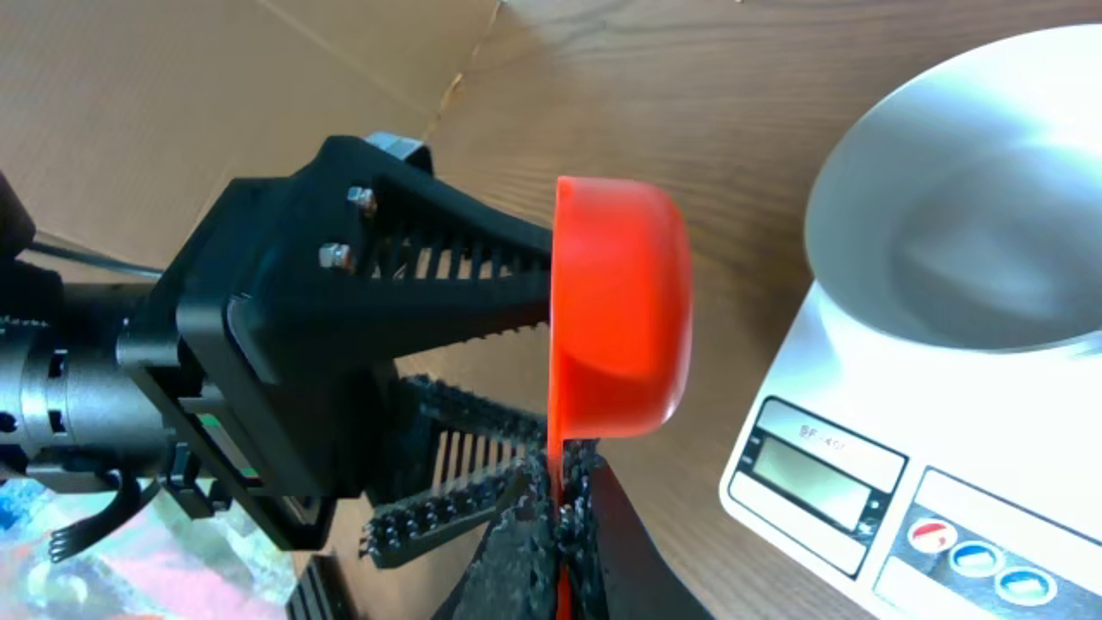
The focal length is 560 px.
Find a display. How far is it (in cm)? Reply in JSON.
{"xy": [804, 476], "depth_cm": 25.2}
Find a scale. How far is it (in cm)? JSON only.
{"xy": [913, 474], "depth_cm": 22.0}
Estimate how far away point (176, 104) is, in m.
0.709
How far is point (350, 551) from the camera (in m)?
0.547
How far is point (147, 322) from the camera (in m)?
0.112
